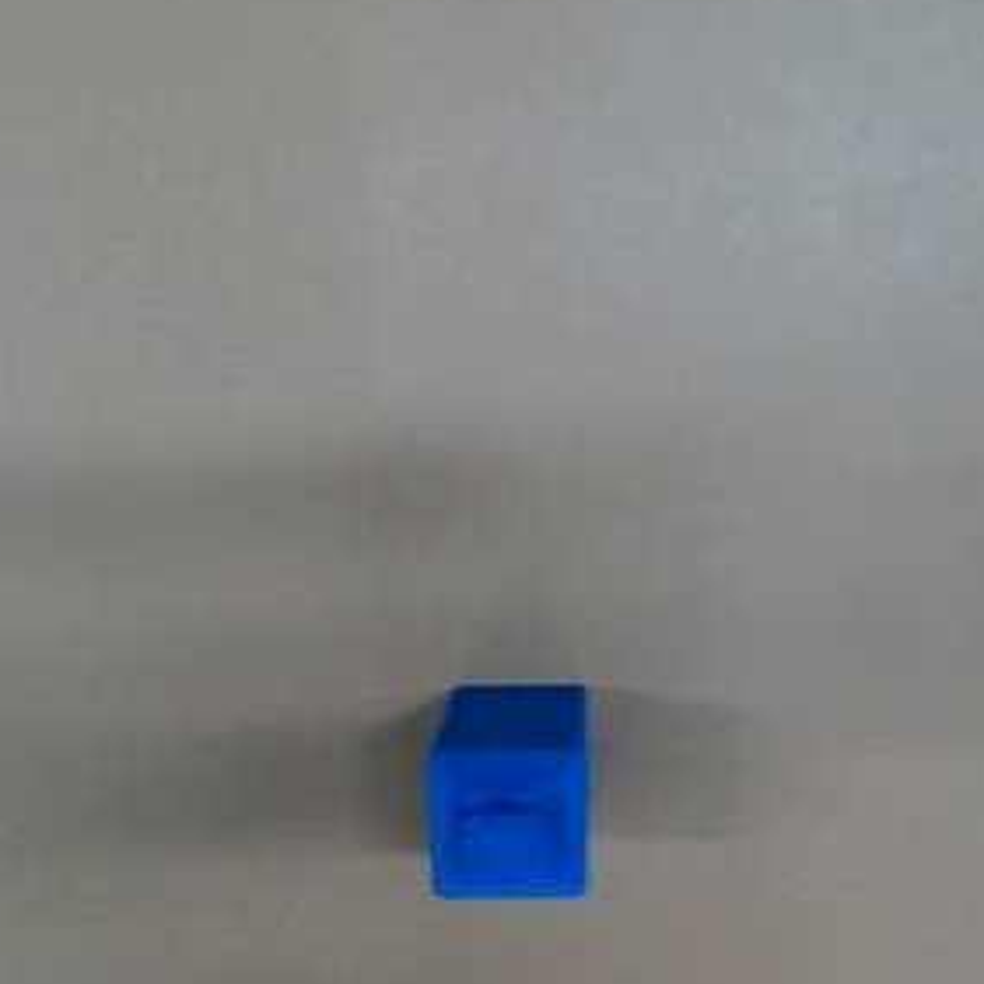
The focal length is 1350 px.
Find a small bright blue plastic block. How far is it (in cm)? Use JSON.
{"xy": [506, 768], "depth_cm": 38.8}
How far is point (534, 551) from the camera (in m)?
0.442
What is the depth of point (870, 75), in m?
0.406
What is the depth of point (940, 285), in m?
0.419
